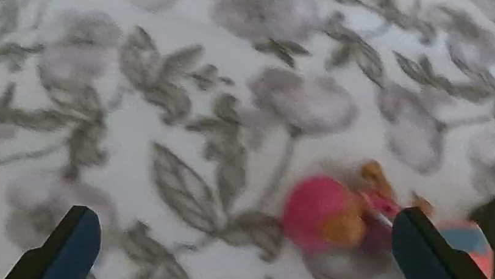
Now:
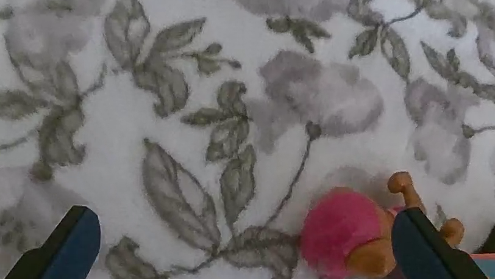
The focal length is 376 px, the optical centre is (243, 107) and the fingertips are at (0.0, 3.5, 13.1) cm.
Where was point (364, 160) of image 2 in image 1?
[341, 154]
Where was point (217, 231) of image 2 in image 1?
[214, 215]
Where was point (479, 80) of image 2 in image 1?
[452, 80]
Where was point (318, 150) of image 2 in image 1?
[300, 147]
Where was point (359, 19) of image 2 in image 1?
[335, 36]
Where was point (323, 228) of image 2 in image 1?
[303, 210]
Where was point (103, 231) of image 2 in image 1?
[110, 224]
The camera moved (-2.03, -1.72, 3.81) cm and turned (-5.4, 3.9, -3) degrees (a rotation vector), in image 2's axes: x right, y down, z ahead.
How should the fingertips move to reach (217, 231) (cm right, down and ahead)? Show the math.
Match in image 1: (214, 215)
Lens distortion: small
With the camera's turn undone = (214, 215) rotated by (5.4, -3.9, 3) degrees = (184, 176)
Shift in y = 176 - 231 = -55 px
Pixels from centre = 176 - 107 = 69 px
Depth = (focal length · move down - pixels from centre · move ahead) / shift = (376 · (-1.72) - 69 · 3.81) / (-55) = (-646.72 - 262.89) / (-55) = -909.61 / (-55) = 16.5 cm
Right of the camera ≈ -1.2 cm
Down from the camera ≈ 5.7 cm
Offset = (right, down, depth) - fingertips = (-1.2, 5.7, 16.5) - (0.0, 3.5, 13.1) = (-1.2, 2.2, 3.4) cm
Is that point where the fingertips would close? no
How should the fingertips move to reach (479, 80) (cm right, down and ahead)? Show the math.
Match in image 1: (452, 80)
Lens distortion: too large to triangulate
Depth ≈ 21.8 cm
Right of the camera ≈ 16.0 cm
Down from the camera ≈ -1.8 cm
Offset = (right, down, depth) - fingertips = (16.0, -1.8, 21.8) - (0.0, 3.5, 13.1) = (16.0, -5.3, 8.7) cm
Is that point where the fingertips would close? no
